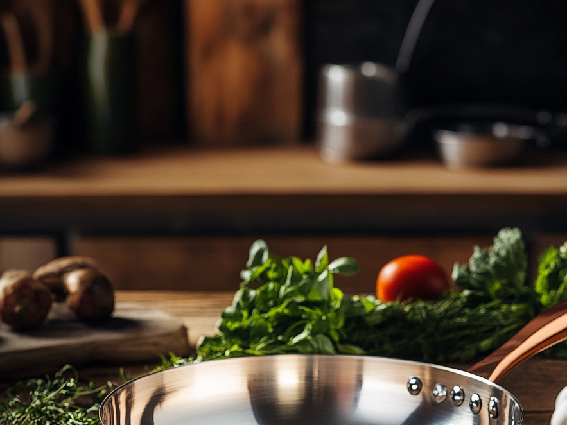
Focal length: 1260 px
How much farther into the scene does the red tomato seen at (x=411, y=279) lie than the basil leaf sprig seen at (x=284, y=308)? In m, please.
0.15

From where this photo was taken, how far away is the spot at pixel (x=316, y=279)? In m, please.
0.98

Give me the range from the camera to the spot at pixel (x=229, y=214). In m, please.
1.55

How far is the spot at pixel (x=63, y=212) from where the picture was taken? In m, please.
1.54

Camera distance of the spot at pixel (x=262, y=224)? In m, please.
1.56

